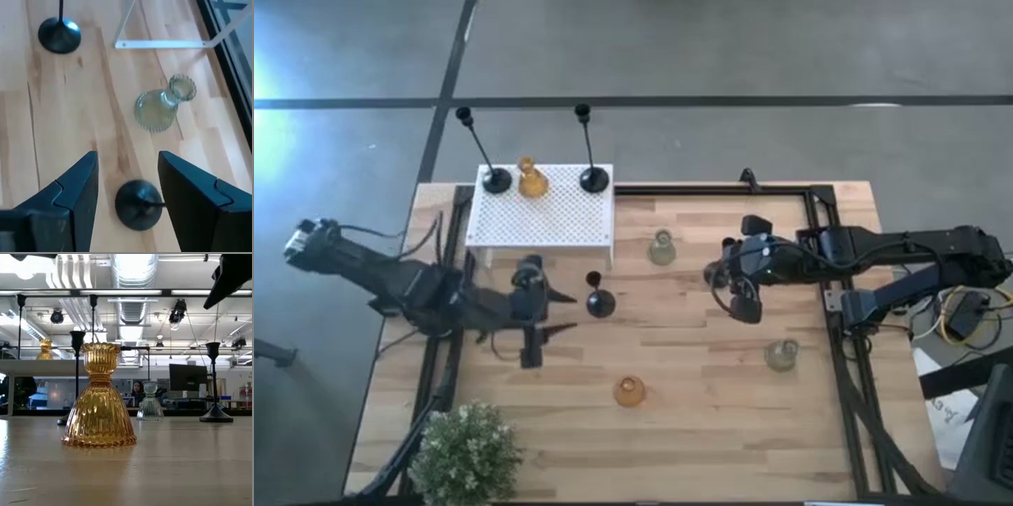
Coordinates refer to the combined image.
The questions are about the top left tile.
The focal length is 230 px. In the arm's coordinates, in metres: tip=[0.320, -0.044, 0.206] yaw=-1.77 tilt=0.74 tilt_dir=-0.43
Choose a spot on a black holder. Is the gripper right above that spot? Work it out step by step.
Black holder: pixel (139, 204)
Where the gripper would land: (86, 193)
Offset right in the picture ≈ 0.069 m
Offset up in the picture ≈ -0.015 m
Picture right, in the arm's axes = (cos(yaw), sin(yaw)) = (cos(-1.77), sin(-1.77)) = (-0.198, -0.980)
Picture up, in the arm's axes = (-sin(yaw), cos(yaw)) = (0.980, -0.198)
Move = offset right · picture right + offset up · picture up = 0.069 · (-0.198, -0.980) + (-0.015) · (0.980, -0.198) = (-0.028, -0.065) m
Target = tip + move = (0.320, -0.044) + (-0.028, -0.065) = (0.292, -0.109) m
Distance to move = √((-0.028)² + (-0.065)²) = 0.071 m
Lined up (within 0.02 m)? 0.071 ≥ 0.02, so no
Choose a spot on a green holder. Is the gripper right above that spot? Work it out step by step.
Green holder: pixel (158, 108)
Where the gripper would land: (86, 193)
Offset right in the picture ≈ 0.096 m
Offset up in the picture ≈ 0.117 m
Picture right, in the arm's axes = (cos(yaw), sin(yaw)) = (cos(-1.77), sin(-1.77)) = (-0.198, -0.980)
Picture up, in the arm's axes = (-sin(yaw), cos(yaw)) = (0.980, -0.198)
Move = offset right · picture right + offset up · picture up = 0.096 · (-0.198, -0.980) + 0.117 · (0.980, -0.198) = (0.096, -0.117) m
Target = tip + move = (0.320, -0.044) + (0.096, -0.117) = (0.416, -0.161) m
Distance to move = √(0.096² + (-0.117)²) = 0.151 m
Lined up (within 0.02 m)? 0.151 ≥ 0.02, so no
